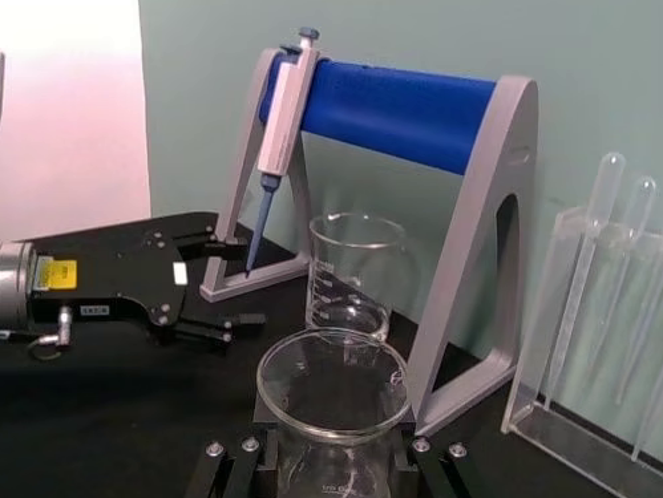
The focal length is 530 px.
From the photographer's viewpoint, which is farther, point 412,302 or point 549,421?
point 412,302

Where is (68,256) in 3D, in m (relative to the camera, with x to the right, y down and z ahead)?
(-0.176, 0.005, 0.342)

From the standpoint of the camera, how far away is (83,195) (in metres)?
1.009

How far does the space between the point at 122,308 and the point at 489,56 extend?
36.5 centimetres

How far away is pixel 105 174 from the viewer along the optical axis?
1019mm

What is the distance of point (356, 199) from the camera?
2.051 ft

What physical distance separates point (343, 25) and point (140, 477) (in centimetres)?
48.6

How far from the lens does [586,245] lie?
37.6 centimetres

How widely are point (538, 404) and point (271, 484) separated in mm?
373

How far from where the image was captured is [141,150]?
3.423ft

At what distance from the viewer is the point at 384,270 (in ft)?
1.607

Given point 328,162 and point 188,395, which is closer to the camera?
point 188,395

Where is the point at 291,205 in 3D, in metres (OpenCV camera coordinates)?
(-0.055, -0.060, 0.712)

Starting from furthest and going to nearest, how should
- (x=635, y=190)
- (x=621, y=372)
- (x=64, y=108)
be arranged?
(x=64, y=108) → (x=621, y=372) → (x=635, y=190)

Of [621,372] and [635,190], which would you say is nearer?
[635,190]

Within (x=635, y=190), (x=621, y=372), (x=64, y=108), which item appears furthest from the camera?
(x=64, y=108)

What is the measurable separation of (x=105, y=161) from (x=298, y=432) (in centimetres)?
99.1

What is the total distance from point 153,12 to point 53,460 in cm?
80.1

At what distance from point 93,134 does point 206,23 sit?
0.348 m

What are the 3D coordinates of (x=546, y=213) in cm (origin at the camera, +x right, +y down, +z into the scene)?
(18.2, -3.1, 45.1)

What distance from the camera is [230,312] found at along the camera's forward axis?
0.568m

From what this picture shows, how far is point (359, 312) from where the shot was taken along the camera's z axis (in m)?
0.507

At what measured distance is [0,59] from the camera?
0.790 ft
